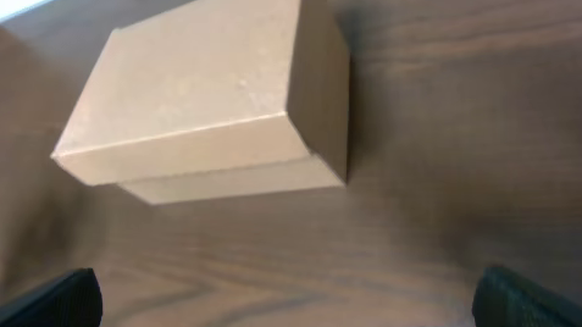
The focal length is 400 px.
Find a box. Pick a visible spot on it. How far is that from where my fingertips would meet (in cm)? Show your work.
Where the fingertips would meet: pixel (283, 298), depth ≈ 9.5 cm
Box: pixel (208, 120), depth ≈ 23.1 cm
Ahead = object depth − fingertip depth = 23.1 − 9.5 = 13.6 cm
Right of the fingertips ≈ -4.4 cm
Down from the fingertips ≈ -5.4 cm
Total distance = √(ahead² + right² + down²) = √(13.6² + (-4.4)² + (-5.4)²) = 15.3 cm
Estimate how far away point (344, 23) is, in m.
0.369
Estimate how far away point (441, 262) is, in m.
0.235
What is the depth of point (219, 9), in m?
0.283
